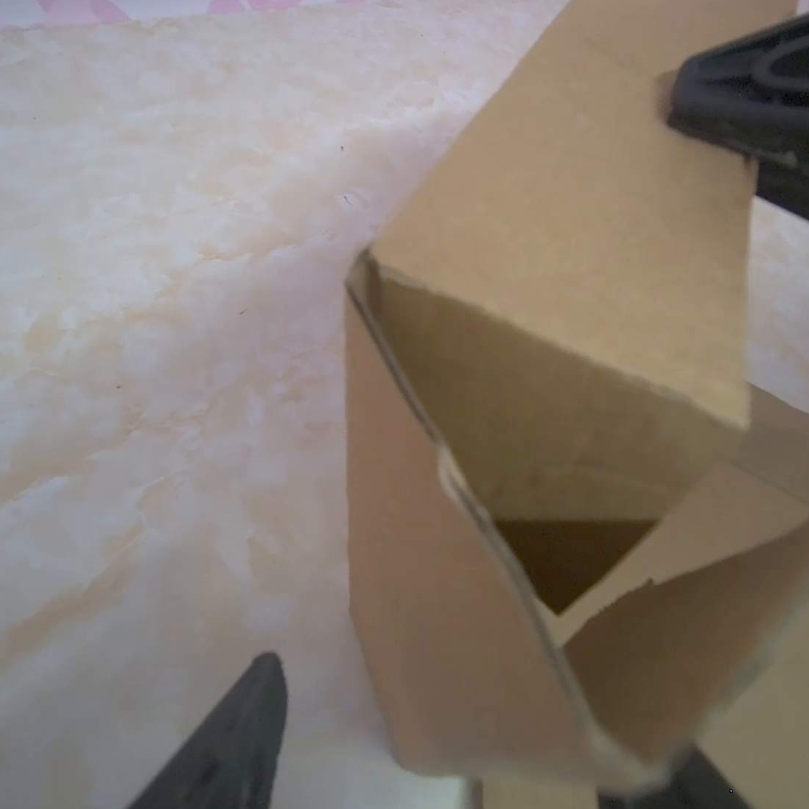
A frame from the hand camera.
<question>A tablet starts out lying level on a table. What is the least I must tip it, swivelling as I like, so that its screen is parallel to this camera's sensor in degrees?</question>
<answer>33</answer>
